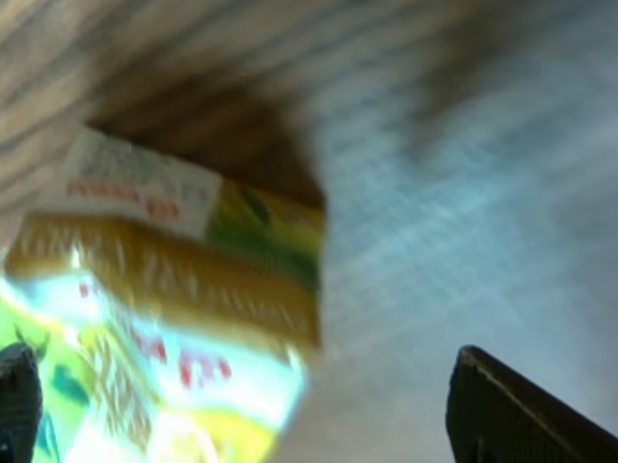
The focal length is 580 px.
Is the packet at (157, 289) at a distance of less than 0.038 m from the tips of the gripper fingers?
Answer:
yep
